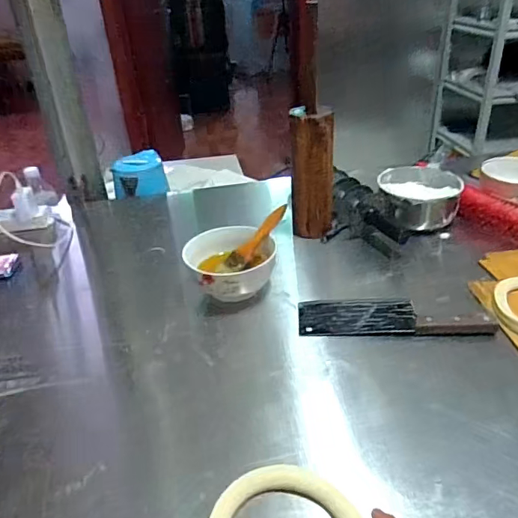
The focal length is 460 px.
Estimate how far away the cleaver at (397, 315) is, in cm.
70.2
